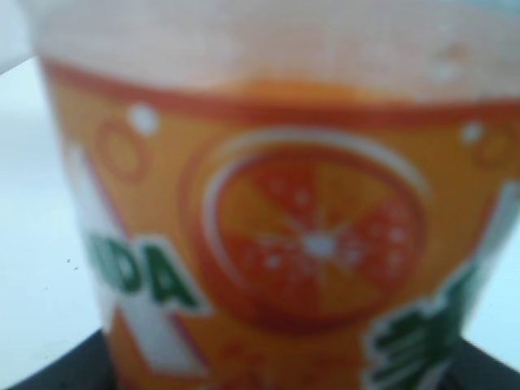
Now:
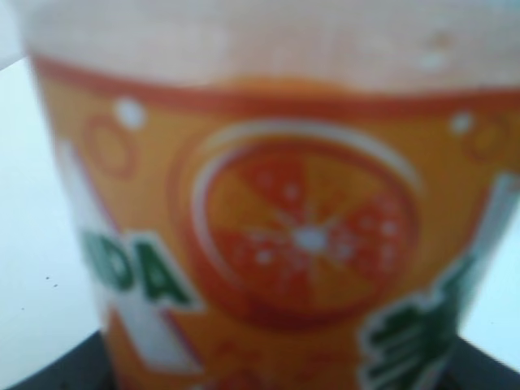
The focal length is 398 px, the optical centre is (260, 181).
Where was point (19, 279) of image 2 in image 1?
[43, 260]
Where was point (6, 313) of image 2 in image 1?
[32, 291]
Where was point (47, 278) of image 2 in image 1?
[68, 261]
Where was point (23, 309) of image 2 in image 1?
[48, 287]
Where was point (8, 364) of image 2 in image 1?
[36, 337]
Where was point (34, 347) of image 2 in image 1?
[60, 321]
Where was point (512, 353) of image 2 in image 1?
[509, 331]
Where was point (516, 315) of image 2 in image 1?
[513, 297]
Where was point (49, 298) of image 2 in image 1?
[72, 278]
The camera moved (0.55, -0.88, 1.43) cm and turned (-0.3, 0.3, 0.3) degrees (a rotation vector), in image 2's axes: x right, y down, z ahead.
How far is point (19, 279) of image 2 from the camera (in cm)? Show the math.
Same point in image 1: (43, 260)
Lens distortion: small
Corrected for the turn = (43, 260) rotated by (0.3, -0.3, -0.3) degrees = (41, 259)
Disparity in x = 41 - 19 = 22 px
Pixels from centre = 41 - 260 = -219 px
Depth = (focal length * move right - pixels from centre * move ahead) / disparity = (398 * 0.55 - (-219) * 1.43) / 22 = (218.9 - (-313.17)) / 22 = 532.07 / 22 = 24.2 cm
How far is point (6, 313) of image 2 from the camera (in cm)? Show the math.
Same point in image 1: (32, 291)
Lens distortion: small
Corrected for the turn = (32, 291) rotated by (0.3, -0.3, -0.3) degrees = (30, 290)
Disparity in x = 30 - 6 = 24 px
Pixels from centre = 30 - 260 = -230 px
Depth = (focal length * move right - pixels from centre * move ahead) / disparity = (398 * 0.55 - (-230) * 1.43) / 24 = (218.9 - (-328.9)) / 24 = 547.8 / 24 = 22.8 cm
